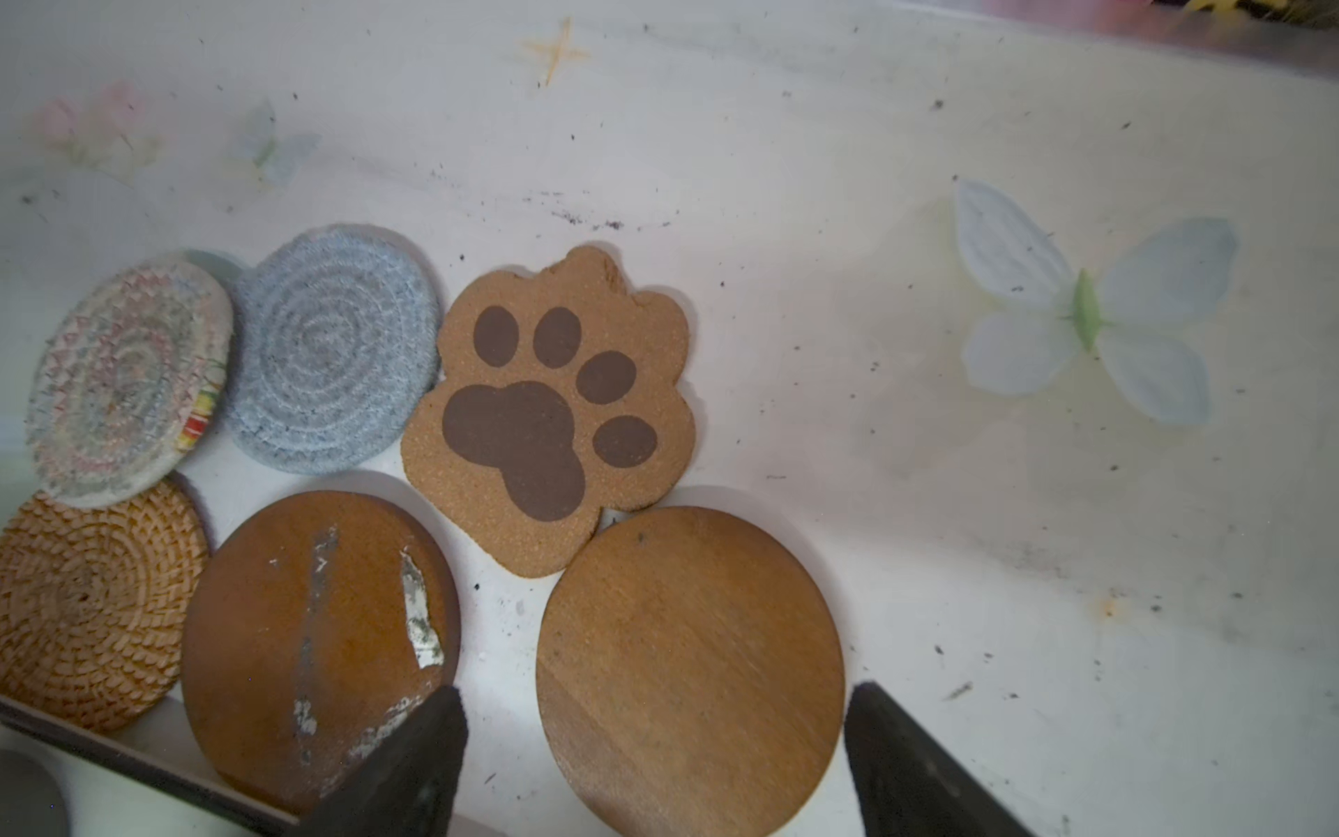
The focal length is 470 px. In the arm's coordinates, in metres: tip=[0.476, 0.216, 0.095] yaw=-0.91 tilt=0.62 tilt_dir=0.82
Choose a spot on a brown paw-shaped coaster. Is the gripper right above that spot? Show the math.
Brown paw-shaped coaster: pixel (551, 431)
Going straight down, the gripper lands at: (675, 623)
Gap right in the image ~ -0.049 m
Gap up in the image ~ 0.069 m
Image right, in the arm's axes = (cos(yaw), sin(yaw)) = (cos(-0.91), sin(-0.91)) = (0.614, -0.790)
Image up, in the arm's axes = (-sin(yaw), cos(yaw)) = (0.790, 0.614)
Move = gap right * image right + gap up * image up = -0.049 * (0.614, -0.790) + 0.069 * (0.790, 0.614) = (0.024, 0.081) m
Target = tip + move = (0.476, 0.216) + (0.024, 0.081) = (0.500, 0.297) m
Length of the move = sqrt(0.024**2 + 0.081**2) = 0.084 m
Lined up (within 0.02 m)? 0.084 >= 0.02, so no
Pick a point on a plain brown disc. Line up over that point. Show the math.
Plain brown disc: pixel (690, 684)
Going straight down, the gripper lands at: (675, 623)
Gap right in the image ~ 0.005 m
Gap up in the image ~ -0.019 m
Image right, in the arm's axes = (cos(yaw), sin(yaw)) = (cos(-0.91), sin(-0.91)) = (0.614, -0.790)
Image up, in the arm's axes = (-sin(yaw), cos(yaw)) = (0.790, 0.614)
Move = gap right * image right + gap up * image up = 0.005 * (0.614, -0.790) + (-0.019) * (0.790, 0.614) = (-0.012, -0.016) m
Target = tip + move = (0.476, 0.216) + (-0.012, -0.016) = (0.464, 0.200) m
Length of the move = sqrt((-0.012)**2 + (-0.016)**2) = 0.02000 m
Lined up before moving (within 0.02 m)? 0.02000 >= 0.02, so no
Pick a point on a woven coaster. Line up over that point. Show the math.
Woven coaster: pixel (337, 303)
Going straight down, the gripper lands at: (675, 623)
Gap right in the image ~ -0.149 m
Gap up in the image ~ 0.126 m
Image right, in the arm's axes = (cos(yaw), sin(yaw)) = (cos(-0.91), sin(-0.91)) = (0.614, -0.790)
Image up, in the arm's axes = (-sin(yaw), cos(yaw)) = (0.790, 0.614)
Move = gap right * image right + gap up * image up = -0.149 * (0.614, -0.790) + 0.126 * (0.790, 0.614) = (0.008, 0.195) m
Target = tip + move = (0.476, 0.216) + (0.008, 0.195) = (0.484, 0.411) m
Length of the move = sqrt(0.008**2 + 0.195**2) = 0.195 m
Lined up before moving (within 0.02 m)? 0.195 >= 0.02, so no
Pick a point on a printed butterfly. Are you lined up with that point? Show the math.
Printed butterfly: pixel (1164, 286)
Going straight down, the gripper lands at: (675, 623)
Gap right in the image ~ 0.192 m
Gap up in the image ~ 0.118 m
Image right, in the arm's axes = (cos(yaw), sin(yaw)) = (cos(-0.91), sin(-0.91)) = (0.614, -0.790)
Image up, in the arm's axes = (-sin(yaw), cos(yaw)) = (0.790, 0.614)
Move = gap right * image right + gap up * image up = 0.192 * (0.614, -0.790) + 0.118 * (0.790, 0.614) = (0.211, -0.079) m
Target = tip + move = (0.476, 0.216) + (0.211, -0.079) = (0.687, 0.137) m
Length of the move = sqrt(0.211**2 + (-0.079)**2) = 0.225 m
Lined up (within 0.02 m)? 0.225 >= 0.02, so no
